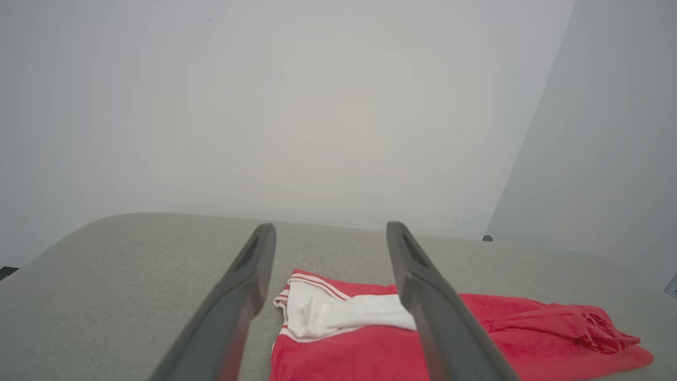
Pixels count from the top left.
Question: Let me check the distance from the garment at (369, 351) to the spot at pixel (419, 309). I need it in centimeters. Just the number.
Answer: 20.3

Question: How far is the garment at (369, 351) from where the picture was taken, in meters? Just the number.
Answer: 0.245

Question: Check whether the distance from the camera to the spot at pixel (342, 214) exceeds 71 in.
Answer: no

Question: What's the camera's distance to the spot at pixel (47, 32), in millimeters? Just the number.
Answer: 480

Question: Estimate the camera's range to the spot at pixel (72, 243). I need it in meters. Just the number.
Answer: 0.392

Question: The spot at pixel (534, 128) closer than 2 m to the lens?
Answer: yes

